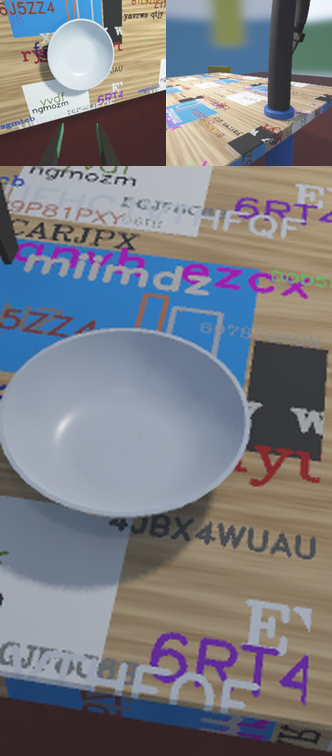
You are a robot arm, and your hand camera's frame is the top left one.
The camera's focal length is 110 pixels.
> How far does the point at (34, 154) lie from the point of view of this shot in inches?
40.0
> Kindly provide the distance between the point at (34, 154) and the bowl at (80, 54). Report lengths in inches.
43.6
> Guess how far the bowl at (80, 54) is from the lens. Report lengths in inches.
10.7
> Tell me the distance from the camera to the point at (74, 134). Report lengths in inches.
42.7
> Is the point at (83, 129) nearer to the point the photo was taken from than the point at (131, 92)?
No.
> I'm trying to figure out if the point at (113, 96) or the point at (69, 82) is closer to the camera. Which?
point at (69, 82)
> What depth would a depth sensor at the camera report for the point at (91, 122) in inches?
43.5
